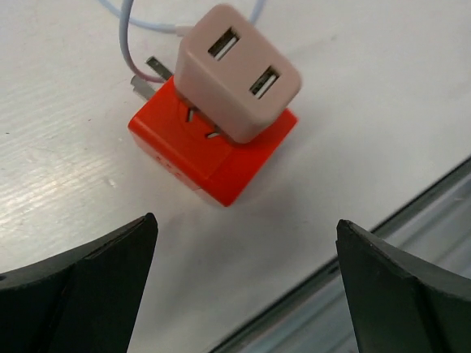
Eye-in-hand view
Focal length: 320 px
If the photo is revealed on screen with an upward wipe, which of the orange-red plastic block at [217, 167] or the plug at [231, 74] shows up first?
The orange-red plastic block.
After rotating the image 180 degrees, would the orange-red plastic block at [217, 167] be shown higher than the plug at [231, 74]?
Yes.
